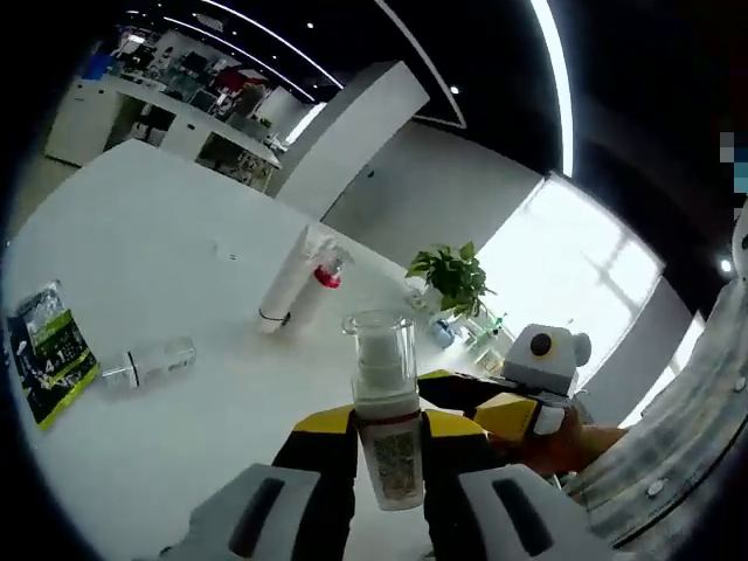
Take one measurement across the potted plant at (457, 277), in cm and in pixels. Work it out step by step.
Real size ≈ 30.8 cm
Edge pixels: (431, 251), (479, 299)
Size in the image = √((479 − 431)² + (299 − 251)²) = 68 px
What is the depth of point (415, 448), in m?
0.10
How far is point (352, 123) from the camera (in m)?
2.17
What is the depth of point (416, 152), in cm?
299.0
